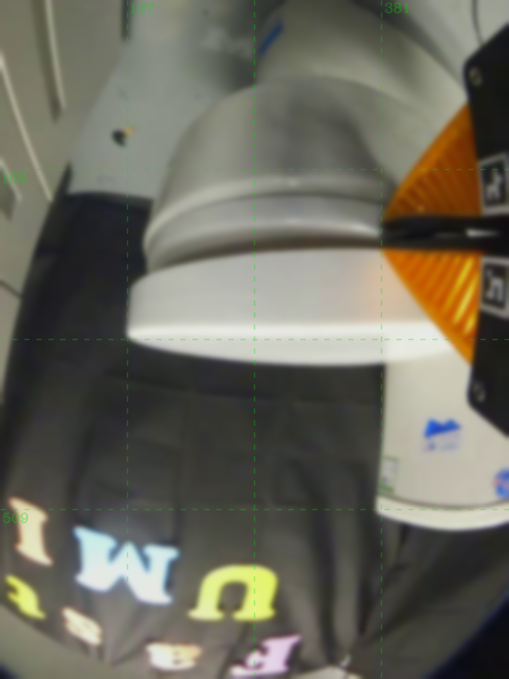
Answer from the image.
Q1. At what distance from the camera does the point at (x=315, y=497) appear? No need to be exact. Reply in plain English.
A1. The distance between the lens and the point at (x=315, y=497) is 1.20 metres.

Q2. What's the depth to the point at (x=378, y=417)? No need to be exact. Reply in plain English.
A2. The estimated depth of the point at (x=378, y=417) from the camera is 1.30 metres.

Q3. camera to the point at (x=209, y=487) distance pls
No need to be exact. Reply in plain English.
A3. The distance between the camera and the point at (x=209, y=487) comes out to 1.12 metres.

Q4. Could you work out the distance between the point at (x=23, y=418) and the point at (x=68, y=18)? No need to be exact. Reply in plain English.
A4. The straight-line distance between the point at (x=23, y=418) and the point at (x=68, y=18) is 1.21 metres.

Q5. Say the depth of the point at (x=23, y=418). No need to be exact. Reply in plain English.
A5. The estimated depth of the point at (x=23, y=418) from the camera is 0.95 metres.

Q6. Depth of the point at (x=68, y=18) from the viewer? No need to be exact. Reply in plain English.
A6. The distance between the camera and the point at (x=68, y=18) comes out to 0.20 metres.

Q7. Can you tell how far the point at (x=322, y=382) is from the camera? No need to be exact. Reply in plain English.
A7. The distance between the lens and the point at (x=322, y=382) is 1.27 metres.

